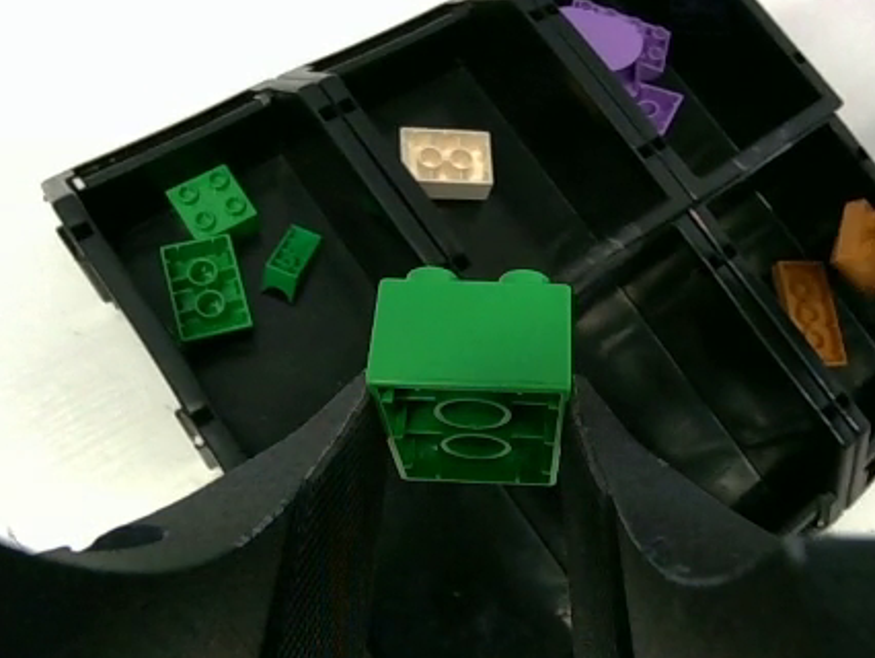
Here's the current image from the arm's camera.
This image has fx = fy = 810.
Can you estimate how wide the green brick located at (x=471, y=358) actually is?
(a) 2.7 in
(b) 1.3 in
b
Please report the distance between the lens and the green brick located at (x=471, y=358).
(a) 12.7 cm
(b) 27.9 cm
a
